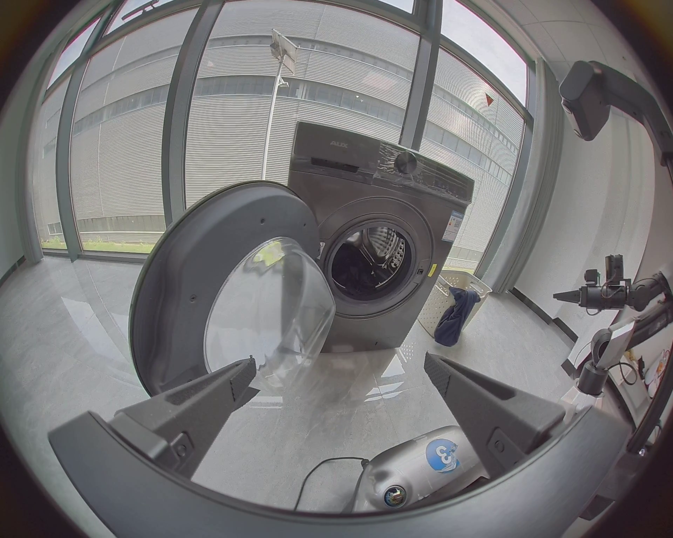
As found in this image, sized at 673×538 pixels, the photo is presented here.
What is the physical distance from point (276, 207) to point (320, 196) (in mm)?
230

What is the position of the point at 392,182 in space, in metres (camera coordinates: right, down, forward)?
(0.152, -0.232, 0.450)

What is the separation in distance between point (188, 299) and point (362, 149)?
0.465m

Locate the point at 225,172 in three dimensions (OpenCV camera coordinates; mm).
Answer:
(-705, -616, 964)

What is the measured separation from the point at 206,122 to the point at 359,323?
4.684 feet

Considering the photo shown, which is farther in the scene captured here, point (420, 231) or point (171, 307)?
point (420, 231)

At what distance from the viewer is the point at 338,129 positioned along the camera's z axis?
37.4 centimetres

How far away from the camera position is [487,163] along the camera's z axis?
120.8 centimetres

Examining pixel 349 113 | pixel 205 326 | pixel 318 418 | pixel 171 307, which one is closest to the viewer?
pixel 171 307

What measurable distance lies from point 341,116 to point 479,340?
67.82 inches

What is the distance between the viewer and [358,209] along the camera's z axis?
48.6 centimetres

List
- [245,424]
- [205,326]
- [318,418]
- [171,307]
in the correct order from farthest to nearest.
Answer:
1. [318,418]
2. [245,424]
3. [205,326]
4. [171,307]

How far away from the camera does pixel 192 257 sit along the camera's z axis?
0.146 meters

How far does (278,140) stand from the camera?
938mm

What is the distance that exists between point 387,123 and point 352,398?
1.527 metres

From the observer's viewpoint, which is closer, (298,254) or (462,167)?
(298,254)

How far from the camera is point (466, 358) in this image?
848 mm

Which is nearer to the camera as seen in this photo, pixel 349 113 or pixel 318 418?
pixel 318 418

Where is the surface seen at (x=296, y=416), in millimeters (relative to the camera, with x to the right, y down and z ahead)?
(-139, 518, 516)

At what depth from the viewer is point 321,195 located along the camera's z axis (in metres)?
0.448

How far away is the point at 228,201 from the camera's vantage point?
0.580ft

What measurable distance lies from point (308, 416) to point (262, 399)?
179mm

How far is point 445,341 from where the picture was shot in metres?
0.834
